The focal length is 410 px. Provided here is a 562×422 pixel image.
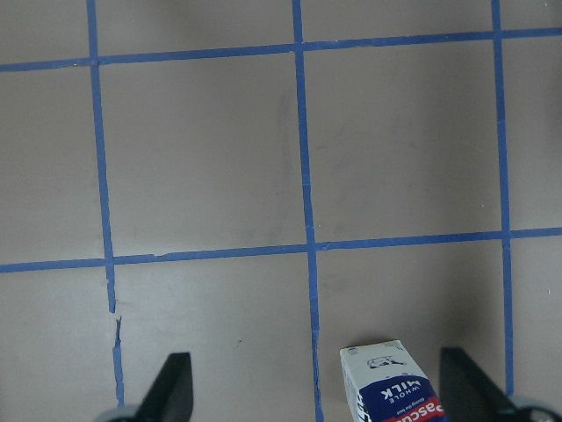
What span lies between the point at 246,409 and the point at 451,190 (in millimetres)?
368

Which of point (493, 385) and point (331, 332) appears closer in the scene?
point (493, 385)

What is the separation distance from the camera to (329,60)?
47.9cm

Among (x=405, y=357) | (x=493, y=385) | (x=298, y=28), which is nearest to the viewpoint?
(x=493, y=385)

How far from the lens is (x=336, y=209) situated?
0.49 metres

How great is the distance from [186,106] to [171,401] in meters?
0.41

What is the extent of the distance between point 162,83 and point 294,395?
0.41 m

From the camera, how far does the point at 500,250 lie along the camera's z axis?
494 millimetres

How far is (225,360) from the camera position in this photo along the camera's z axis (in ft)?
1.63

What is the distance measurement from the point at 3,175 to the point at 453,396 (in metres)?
0.54

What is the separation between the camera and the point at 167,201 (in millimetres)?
487

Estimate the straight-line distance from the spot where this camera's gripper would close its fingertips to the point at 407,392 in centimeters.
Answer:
25.0

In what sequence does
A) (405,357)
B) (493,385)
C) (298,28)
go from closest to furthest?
(493,385), (405,357), (298,28)

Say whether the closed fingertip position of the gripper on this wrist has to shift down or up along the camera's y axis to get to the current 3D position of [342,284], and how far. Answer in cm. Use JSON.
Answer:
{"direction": "down", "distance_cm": 3.3}

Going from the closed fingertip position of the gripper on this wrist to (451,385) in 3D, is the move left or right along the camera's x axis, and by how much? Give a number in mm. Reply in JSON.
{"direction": "right", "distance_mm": 45}

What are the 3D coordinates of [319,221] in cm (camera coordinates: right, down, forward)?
(4.0, 1.5, 49.0)

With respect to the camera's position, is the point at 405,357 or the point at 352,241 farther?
the point at 352,241

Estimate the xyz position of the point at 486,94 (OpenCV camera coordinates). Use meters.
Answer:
(0.238, -0.136, 0.483)

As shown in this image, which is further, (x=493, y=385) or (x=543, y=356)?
(x=543, y=356)

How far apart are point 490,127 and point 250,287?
34.7 centimetres

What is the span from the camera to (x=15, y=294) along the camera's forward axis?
49.1cm

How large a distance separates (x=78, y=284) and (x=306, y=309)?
27.9 cm

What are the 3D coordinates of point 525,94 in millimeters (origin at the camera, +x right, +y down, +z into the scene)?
(286, -136, 483)

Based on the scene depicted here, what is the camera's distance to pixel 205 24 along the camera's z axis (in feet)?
1.56

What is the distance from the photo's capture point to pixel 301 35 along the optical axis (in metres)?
0.48

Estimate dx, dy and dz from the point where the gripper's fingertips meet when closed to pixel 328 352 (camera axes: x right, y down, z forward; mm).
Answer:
(42, 118, 340)

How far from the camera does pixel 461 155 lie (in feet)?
1.60
